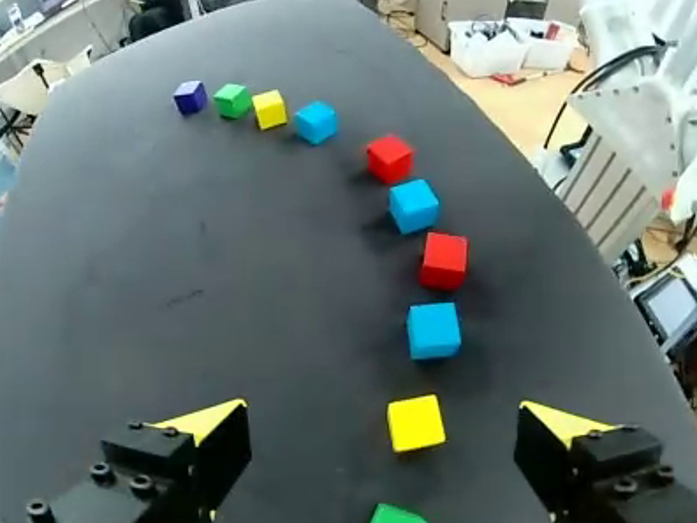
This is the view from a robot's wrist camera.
Prompt: Is the yellow cube at (x=412, y=418) nearer the camera than the red cube at (x=444, y=256), or is it the reverse?
Response: The yellow cube

Prompt: Judging by the image, how wide do you think the red cube at (x=444, y=256) is?
Response: 0.032 meters

Prompt: How far from the camera would you say the blue cube at (x=432, y=324) is?
Response: 0.243 meters

Prompt: How wide is the blue cube at (x=432, y=324), so I know how far to open the claw?
Response: 0.033 meters

